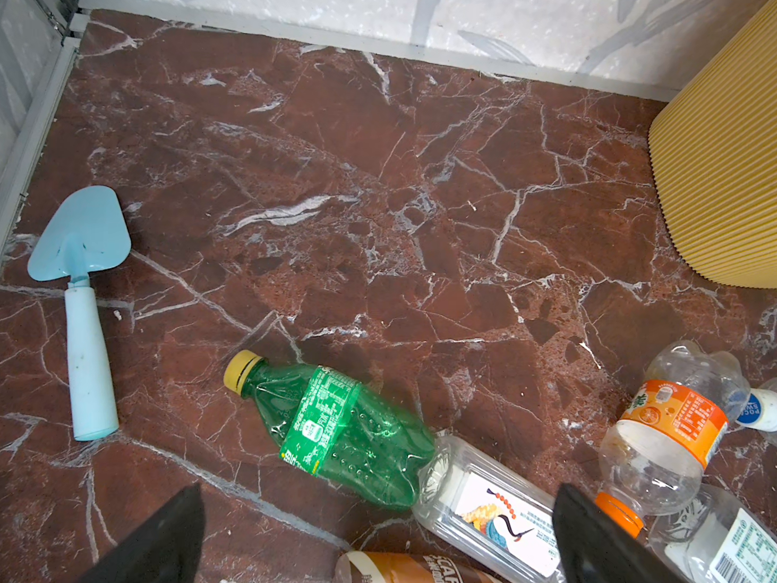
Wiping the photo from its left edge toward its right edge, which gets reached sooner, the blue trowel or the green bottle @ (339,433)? the blue trowel
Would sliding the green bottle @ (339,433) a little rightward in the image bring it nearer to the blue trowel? no
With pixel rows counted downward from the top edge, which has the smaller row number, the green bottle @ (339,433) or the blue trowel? the blue trowel
